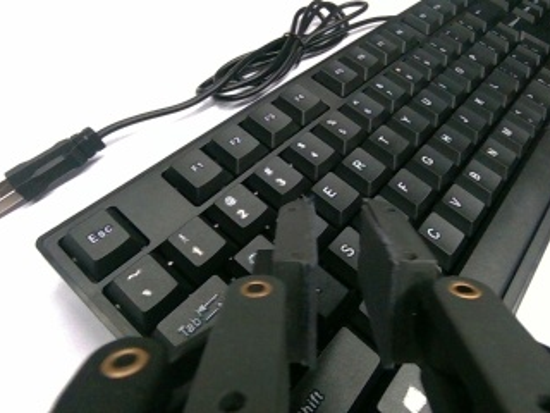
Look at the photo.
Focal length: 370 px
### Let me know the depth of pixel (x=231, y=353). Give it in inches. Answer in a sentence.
Its depth is about 2.1 inches.

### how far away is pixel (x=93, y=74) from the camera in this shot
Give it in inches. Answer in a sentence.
The depth is 7.5 inches.

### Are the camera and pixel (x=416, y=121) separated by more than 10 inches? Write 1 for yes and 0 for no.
0

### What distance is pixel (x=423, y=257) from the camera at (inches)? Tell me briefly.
Roughly 2.9 inches.

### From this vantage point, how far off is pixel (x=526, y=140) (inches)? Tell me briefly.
About 6.4 inches from the camera.

